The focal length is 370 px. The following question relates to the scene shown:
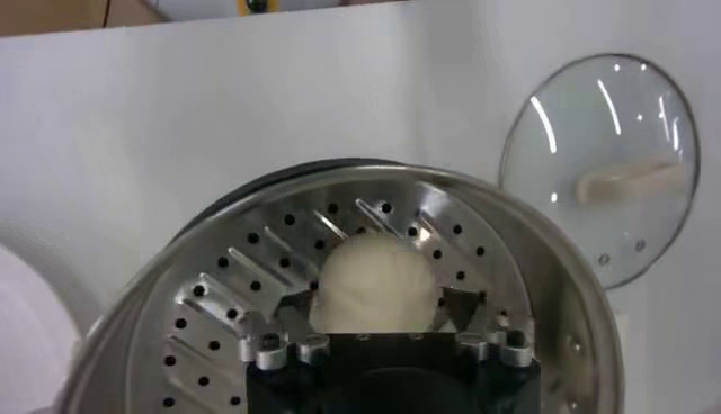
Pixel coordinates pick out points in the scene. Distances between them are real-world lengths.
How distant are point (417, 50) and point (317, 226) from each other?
251 mm

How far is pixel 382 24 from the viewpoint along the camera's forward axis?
376 millimetres

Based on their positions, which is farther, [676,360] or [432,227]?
[676,360]

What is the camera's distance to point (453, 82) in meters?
0.400

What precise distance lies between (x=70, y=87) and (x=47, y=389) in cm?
27.5

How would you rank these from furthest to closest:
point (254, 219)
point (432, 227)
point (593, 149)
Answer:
1. point (593, 149)
2. point (432, 227)
3. point (254, 219)

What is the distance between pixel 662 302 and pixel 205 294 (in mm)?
584

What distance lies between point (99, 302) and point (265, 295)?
221mm

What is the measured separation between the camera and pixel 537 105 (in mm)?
426

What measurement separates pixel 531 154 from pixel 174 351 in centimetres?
40.3

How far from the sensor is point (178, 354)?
22.7cm

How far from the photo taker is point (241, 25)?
0.345m

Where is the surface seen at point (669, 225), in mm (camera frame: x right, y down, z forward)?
(406, 15, 487)

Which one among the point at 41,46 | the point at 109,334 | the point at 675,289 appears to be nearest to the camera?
the point at 109,334

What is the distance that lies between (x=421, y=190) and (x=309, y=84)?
0.621 ft

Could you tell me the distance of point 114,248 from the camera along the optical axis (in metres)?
0.343

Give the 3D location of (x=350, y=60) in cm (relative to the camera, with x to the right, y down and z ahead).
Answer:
(-1.3, -15.5, 37.2)

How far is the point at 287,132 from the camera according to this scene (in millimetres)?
367

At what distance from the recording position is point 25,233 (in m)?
0.325

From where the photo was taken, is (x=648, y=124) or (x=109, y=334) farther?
(x=648, y=124)

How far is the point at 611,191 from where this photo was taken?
16.42 inches

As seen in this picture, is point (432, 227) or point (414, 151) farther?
point (414, 151)

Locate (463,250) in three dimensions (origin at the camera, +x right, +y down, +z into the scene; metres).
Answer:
(0.070, 0.025, 0.260)
